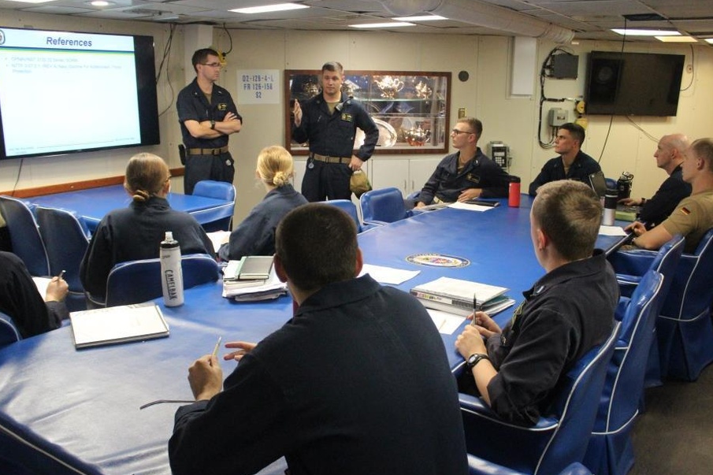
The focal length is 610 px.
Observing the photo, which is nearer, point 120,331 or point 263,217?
point 120,331

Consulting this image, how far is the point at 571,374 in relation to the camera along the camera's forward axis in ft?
5.54

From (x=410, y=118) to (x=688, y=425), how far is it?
15.1 ft

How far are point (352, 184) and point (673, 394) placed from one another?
3.23 m

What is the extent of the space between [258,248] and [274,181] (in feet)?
1.30

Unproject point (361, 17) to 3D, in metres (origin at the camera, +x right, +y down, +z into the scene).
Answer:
(0.04, -1.94, 5.38)

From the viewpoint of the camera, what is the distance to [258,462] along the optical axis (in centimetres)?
116

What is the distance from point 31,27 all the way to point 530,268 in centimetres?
442

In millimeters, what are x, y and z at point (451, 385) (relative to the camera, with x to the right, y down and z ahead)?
(201, 315, 1287)

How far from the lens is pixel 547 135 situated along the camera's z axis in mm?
7464

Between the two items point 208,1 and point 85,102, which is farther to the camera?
point 85,102

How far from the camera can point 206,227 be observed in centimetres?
464

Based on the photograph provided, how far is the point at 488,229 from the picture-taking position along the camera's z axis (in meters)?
3.75

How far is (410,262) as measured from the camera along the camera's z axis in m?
2.94

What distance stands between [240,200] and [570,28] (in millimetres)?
4021

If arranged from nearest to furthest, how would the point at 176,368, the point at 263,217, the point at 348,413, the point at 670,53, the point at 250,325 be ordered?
the point at 348,413 → the point at 176,368 → the point at 250,325 → the point at 263,217 → the point at 670,53

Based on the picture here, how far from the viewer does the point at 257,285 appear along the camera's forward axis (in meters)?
2.37

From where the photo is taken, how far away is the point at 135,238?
275 cm

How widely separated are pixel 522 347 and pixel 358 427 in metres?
0.74

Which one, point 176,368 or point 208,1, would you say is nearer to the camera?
point 176,368

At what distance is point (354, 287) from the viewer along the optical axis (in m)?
1.25

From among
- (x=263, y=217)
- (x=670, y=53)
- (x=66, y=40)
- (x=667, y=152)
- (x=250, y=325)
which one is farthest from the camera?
(x=670, y=53)

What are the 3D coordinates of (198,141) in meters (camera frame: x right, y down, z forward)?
(-1.42, -0.86, 5.50)
